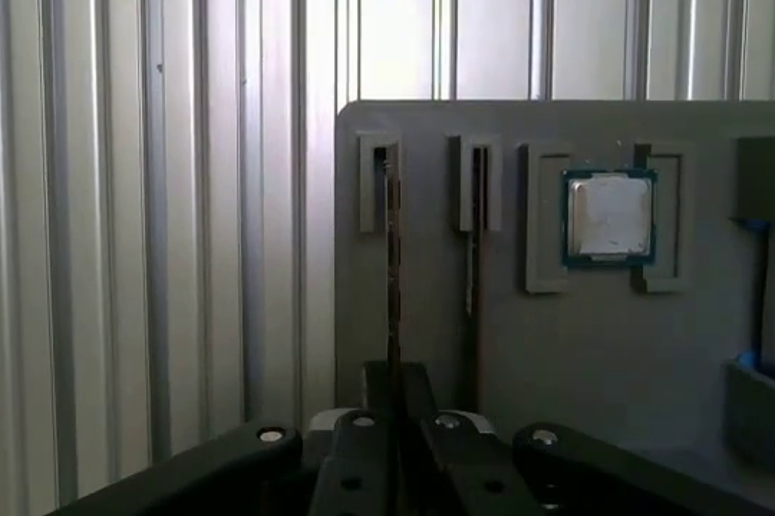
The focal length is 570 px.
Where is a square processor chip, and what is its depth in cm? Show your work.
Location: (607, 208)
Endpoints: (609, 171), (609, 264)
Size in pixels = 264 − 171 = 93 px
Real size ≈ 3.6 cm
Depth = focal length × real size / size in pixels = 570 × 3.6 / 93 = 22.1 cm
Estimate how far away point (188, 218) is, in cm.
23.1
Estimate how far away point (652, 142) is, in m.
0.22
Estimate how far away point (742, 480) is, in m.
0.23
